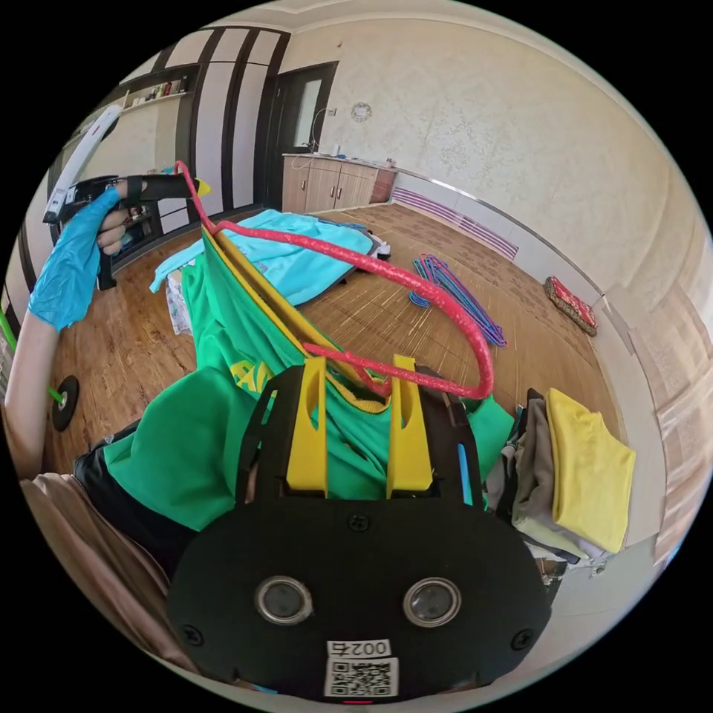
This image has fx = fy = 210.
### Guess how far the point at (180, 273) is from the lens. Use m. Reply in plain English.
The depth is 0.587 meters.

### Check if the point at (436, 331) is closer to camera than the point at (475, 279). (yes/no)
yes

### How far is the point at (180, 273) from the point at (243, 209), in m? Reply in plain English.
They're about 3.473 meters apart.

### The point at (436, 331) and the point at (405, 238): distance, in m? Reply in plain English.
Estimated: 0.914 meters.

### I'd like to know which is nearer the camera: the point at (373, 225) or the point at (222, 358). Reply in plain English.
Closer: the point at (222, 358)

